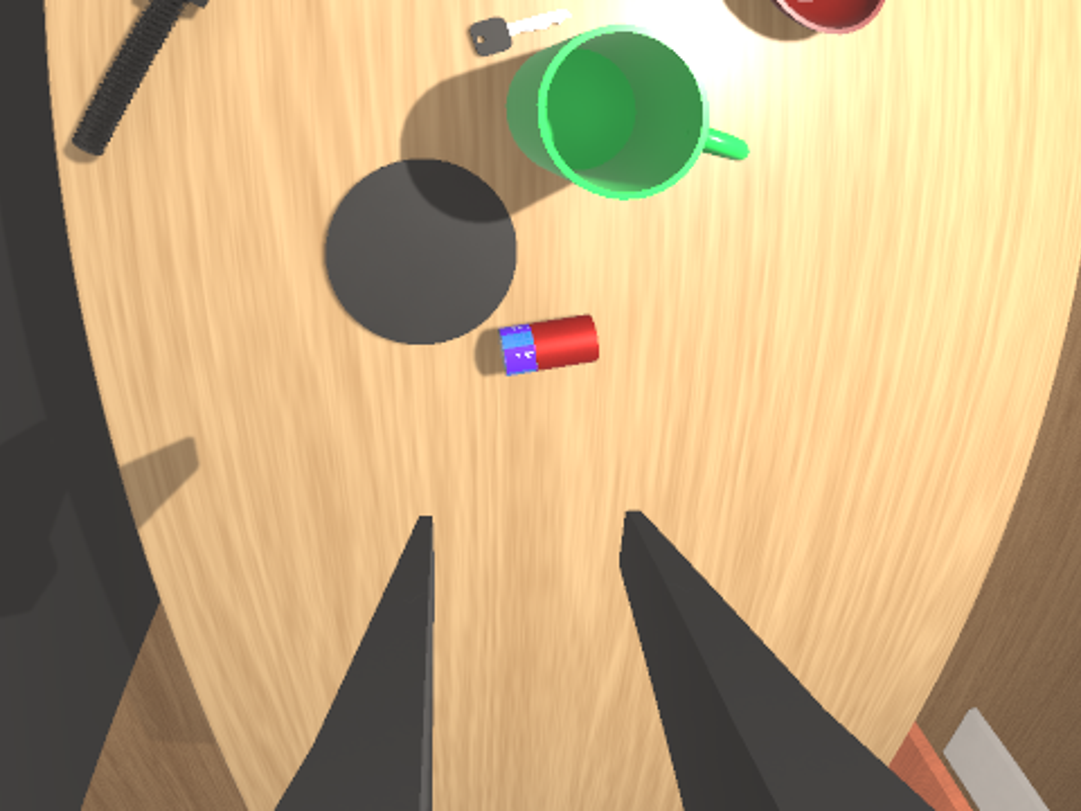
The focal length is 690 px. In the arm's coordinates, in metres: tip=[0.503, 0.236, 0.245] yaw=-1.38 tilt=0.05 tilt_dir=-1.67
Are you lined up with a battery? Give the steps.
Battery: at (548, 345)
Going straight down, the gripper lands at: (457, 266)
Offset right in the image: about 0.045 m
Offset up in the image: about -0.038 m
Image right, in the arm's axes = (cos(yaw), sin(yaw)) = (cos(-1.38), sin(-1.38)) = (0.190, -0.982)
Image up, in the arm's axes = (-sin(yaw), cos(yaw)) = (0.982, 0.190)
Move = offset right * image right + offset up * image up = 0.045 * (0.190, -0.982) + (-0.038) * (0.982, 0.190) = (-0.029, -0.051) m
Goal = tip + move = (0.503, 0.236) + (-0.029, -0.051) = (0.474, 0.185) m
Distance to move = sqrt((-0.029)^2 + (-0.051)^2) = 0.059 m
Lined up (within 0.02 m)? 0.059 >= 0.02, so no
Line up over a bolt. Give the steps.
Bolt: at (127, 73)
Going straight down, the gripper lands at: (457, 266)
Offset right in the image: about -0.162 m
Offset up in the image: about 0.113 m
Image right, in the arm's axes = (cos(yaw), sin(yaw)) = (cos(-1.38), sin(-1.38)) = (0.190, -0.982)
Image up, in the arm's axes = (-sin(yaw), cos(yaw)) = (0.982, 0.190)
Move = offset right * image right + offset up * image up = -0.162 * (0.190, -0.982) + 0.113 * (0.982, 0.190) = (0.080, 0.181) m
Goal = tip + move = (0.503, 0.236) + (0.080, 0.181) = (0.583, 0.417) m
Distance to move = sqrt(0.080^2 + 0.181^2) = 0.198 m
Already lined up (within 0.02 m)? 0.198 >= 0.02, so no
